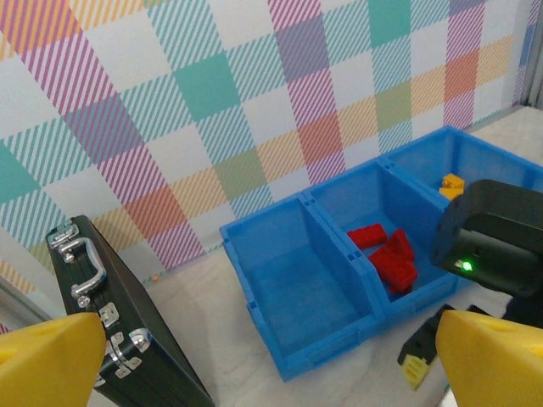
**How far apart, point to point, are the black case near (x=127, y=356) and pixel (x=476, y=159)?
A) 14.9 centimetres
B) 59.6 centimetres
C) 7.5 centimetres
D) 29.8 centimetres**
B)

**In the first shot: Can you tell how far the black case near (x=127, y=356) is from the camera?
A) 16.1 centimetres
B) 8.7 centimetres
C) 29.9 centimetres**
C)

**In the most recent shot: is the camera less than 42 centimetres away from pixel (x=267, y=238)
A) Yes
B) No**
B)

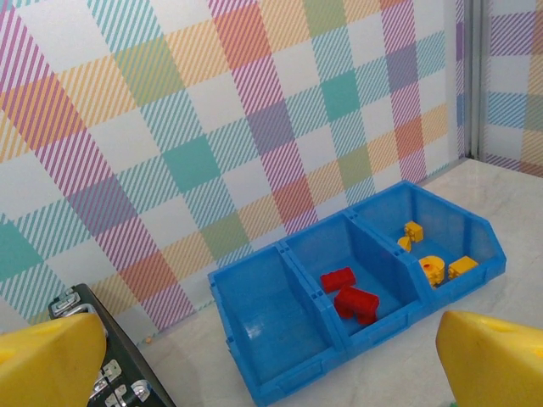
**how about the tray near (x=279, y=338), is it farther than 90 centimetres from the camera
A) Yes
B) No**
B)

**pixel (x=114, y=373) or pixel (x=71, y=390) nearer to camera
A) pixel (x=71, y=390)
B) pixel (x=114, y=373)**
A)

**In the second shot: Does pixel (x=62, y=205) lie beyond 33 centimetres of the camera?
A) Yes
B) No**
A)

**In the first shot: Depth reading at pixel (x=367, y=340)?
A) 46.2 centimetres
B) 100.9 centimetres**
A)

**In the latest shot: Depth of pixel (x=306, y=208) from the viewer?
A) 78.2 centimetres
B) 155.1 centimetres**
A)

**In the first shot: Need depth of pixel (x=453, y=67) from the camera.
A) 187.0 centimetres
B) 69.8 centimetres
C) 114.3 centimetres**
B)

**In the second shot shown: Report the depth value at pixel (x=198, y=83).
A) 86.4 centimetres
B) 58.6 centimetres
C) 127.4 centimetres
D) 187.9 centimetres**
B)

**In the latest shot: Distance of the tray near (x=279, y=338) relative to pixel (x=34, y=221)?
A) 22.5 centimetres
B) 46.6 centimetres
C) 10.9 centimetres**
B)

